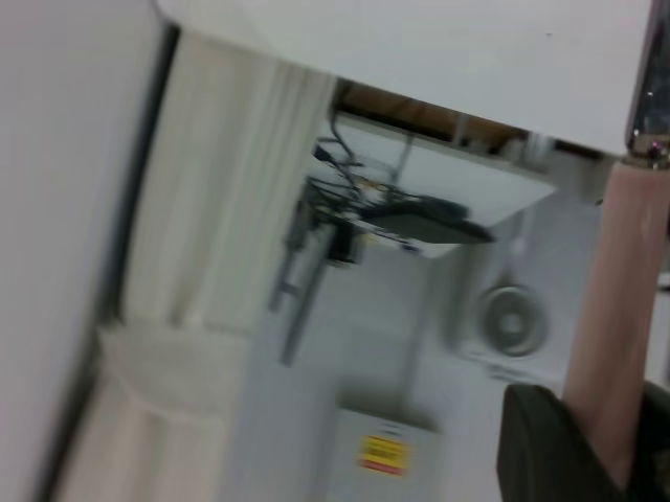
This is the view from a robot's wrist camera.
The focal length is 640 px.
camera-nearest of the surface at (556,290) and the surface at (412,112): the surface at (412,112)
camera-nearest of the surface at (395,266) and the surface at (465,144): the surface at (465,144)
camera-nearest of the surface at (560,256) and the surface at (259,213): the surface at (259,213)
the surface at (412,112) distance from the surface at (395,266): 233 cm
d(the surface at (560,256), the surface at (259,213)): 254 cm
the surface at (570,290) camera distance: 303 cm
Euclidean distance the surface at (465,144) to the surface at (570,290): 206 cm
